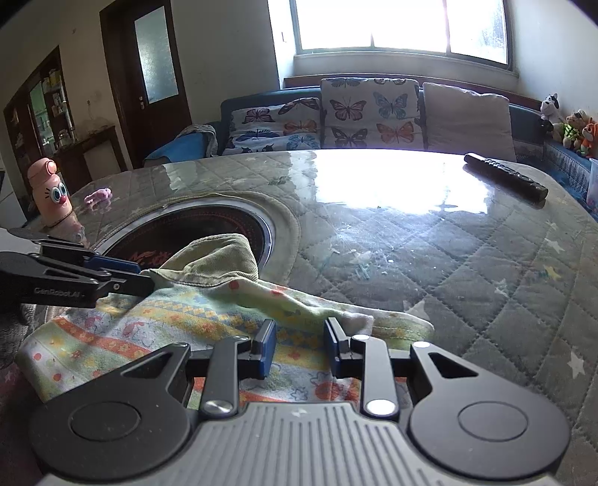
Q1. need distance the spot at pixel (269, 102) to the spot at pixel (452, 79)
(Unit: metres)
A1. 1.627 m

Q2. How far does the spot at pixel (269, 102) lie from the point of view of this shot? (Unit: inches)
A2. 65.3 in

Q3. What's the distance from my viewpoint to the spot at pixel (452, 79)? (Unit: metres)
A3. 1.774 m

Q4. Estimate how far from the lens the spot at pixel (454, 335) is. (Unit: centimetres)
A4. 16.5 cm

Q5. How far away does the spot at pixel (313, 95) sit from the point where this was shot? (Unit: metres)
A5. 1.574 m

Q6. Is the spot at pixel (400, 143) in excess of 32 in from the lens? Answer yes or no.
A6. yes

